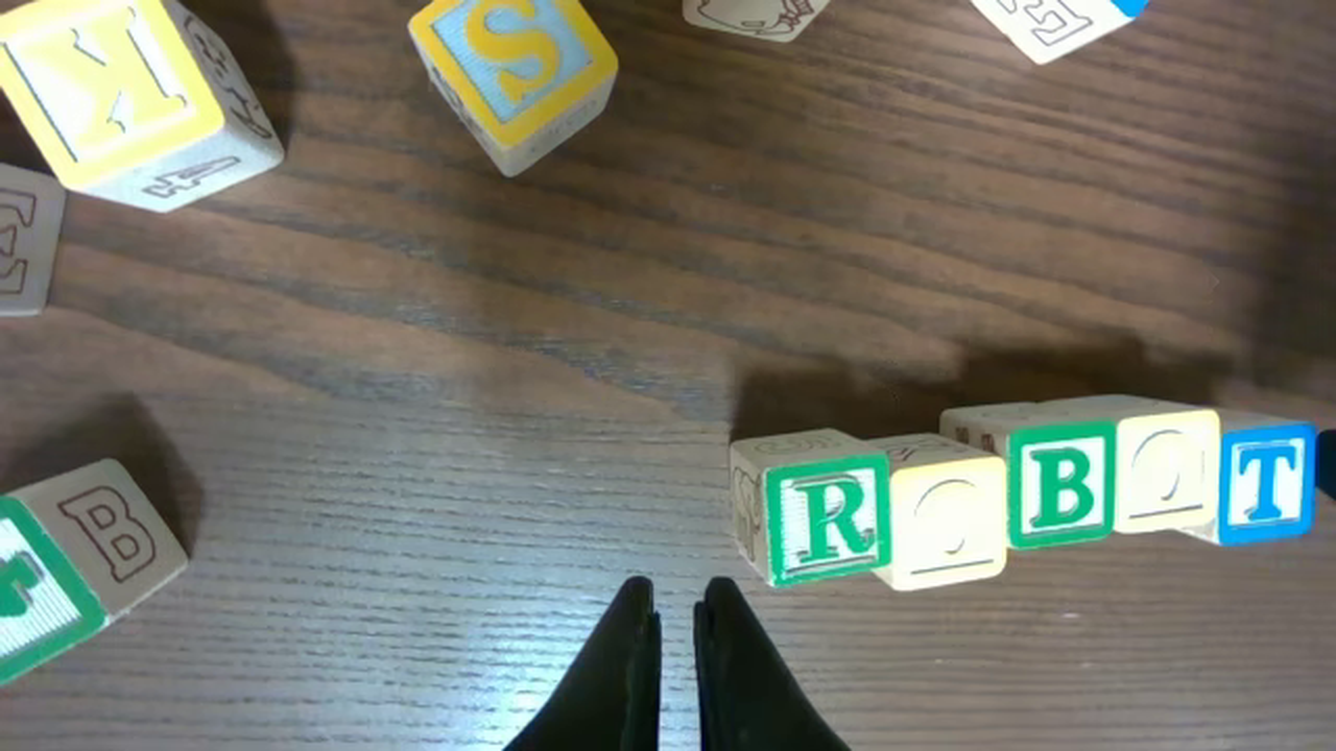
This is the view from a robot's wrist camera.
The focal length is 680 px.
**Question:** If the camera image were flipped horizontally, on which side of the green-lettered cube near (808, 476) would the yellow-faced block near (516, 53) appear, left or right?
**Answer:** Right

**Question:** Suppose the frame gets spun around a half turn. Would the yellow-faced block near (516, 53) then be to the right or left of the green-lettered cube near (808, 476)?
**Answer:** Right

